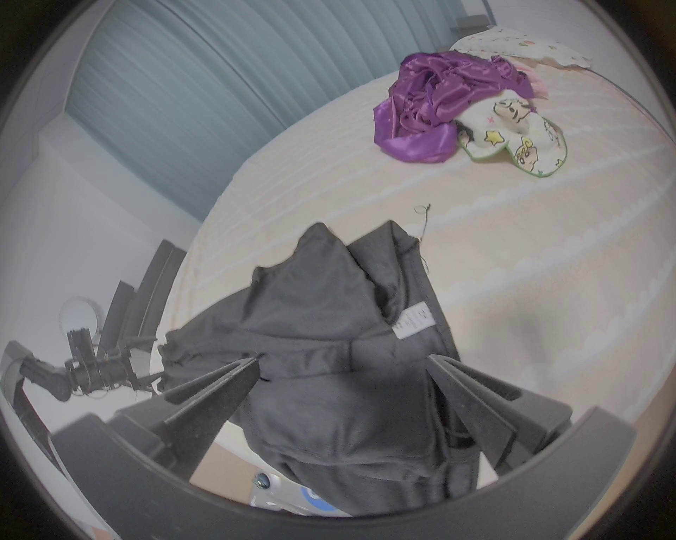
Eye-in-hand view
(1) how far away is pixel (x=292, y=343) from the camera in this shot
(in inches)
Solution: It's 6.4 in away.
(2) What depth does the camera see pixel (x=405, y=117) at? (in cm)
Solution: I'd estimate 21.3 cm.
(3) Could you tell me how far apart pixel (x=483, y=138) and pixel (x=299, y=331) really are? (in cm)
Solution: Around 28.3 cm, point to point.
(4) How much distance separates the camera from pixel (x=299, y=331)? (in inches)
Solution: It's 6.3 in away.
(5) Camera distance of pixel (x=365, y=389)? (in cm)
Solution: Roughly 11.4 cm from the viewpoint.
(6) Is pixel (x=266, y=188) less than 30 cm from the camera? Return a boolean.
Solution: false
